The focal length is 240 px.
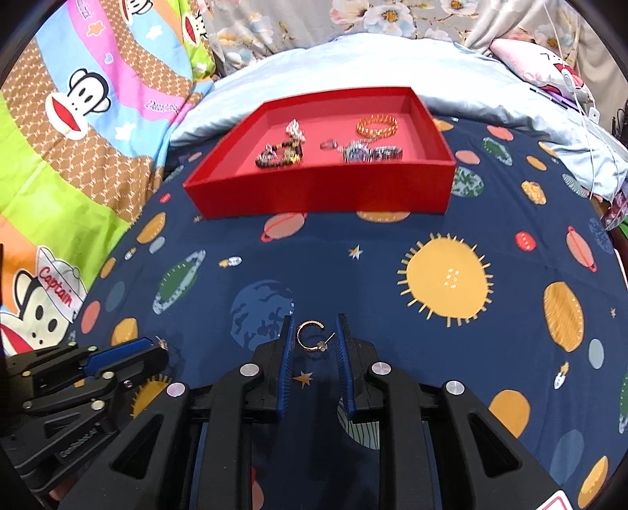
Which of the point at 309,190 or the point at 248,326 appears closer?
the point at 248,326

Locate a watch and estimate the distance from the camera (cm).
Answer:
(371, 152), 23.4 cm

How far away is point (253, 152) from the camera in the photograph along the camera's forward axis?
31.6 centimetres

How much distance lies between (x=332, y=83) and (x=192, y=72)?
21.99 inches

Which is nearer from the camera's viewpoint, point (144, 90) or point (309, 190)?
point (309, 190)

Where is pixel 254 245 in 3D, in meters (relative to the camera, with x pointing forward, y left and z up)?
(0.205, 0.052, 0.016)

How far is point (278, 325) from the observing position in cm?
15.9

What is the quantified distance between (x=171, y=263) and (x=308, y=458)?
0.215 metres

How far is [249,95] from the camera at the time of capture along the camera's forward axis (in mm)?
427

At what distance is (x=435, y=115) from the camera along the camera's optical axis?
297 millimetres

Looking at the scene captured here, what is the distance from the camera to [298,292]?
0.169 meters

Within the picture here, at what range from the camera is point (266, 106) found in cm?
33.9

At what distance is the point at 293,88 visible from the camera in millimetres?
397

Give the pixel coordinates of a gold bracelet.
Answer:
(377, 126)

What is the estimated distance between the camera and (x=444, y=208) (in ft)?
0.575

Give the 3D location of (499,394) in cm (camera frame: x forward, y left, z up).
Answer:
(9.7, -10.9, -7.7)

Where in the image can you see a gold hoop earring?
[310,336]

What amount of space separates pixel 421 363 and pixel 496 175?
21.9 cm

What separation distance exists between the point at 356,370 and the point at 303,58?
1.012 m

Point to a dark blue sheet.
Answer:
(353,275)

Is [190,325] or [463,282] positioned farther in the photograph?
[190,325]

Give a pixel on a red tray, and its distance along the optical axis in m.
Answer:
[322, 192], 0.189 m
